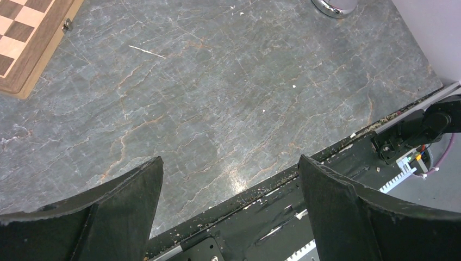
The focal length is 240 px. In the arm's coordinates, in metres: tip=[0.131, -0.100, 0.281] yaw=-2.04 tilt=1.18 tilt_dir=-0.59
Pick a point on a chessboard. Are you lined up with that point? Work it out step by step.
Chessboard: pixel (32, 18)
Going straight down, the gripper lands at: (190, 185)
Offset right in the image ≈ -0.268 m
Offset up in the image ≈ 0.259 m
Image right, in the arm's axes = (cos(yaw), sin(yaw)) = (cos(-2.04), sin(-2.04)) = (-0.452, -0.892)
Image up, in the arm's axes = (-sin(yaw), cos(yaw)) = (0.892, -0.452)
Move = offset right × image right + offset up × image up = -0.268 × (-0.452, -0.892) + 0.259 × (0.892, -0.452) = (0.352, 0.122) m
Target = tip + move = (0.131, -0.100) + (0.352, 0.122) = (0.483, 0.022) m
Distance to move = √(0.352² + 0.122²) = 0.373 m
Lined up (within 0.02 m)? 0.373 ≥ 0.02, so no
